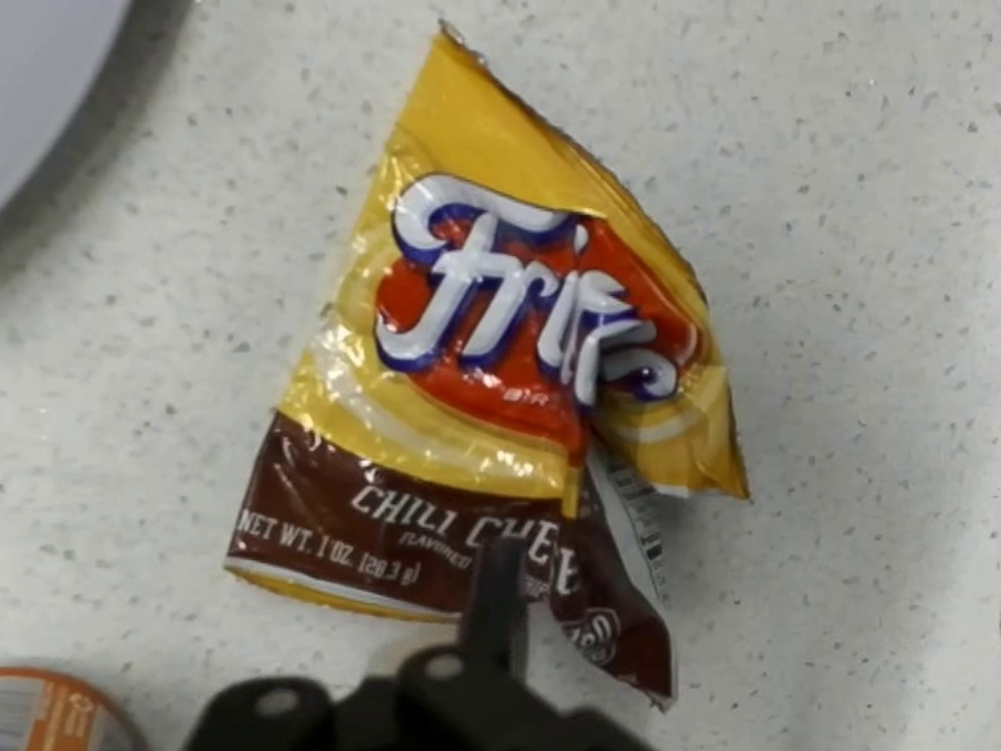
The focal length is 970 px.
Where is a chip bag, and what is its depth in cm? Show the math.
Pixel: (505, 402)
Edges: (334, 299), (736, 446)
Size in pixels = √((736 − 334)² + (446 − 299)²) = 428 px
Real size ≈ 9.5 cm
Distance = focal length × real size ÷ size in pixels = 970 × 9.5 ÷ 428 = 21.5 cm
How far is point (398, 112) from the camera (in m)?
0.21
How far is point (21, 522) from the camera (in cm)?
21.6
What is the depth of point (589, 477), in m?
0.22
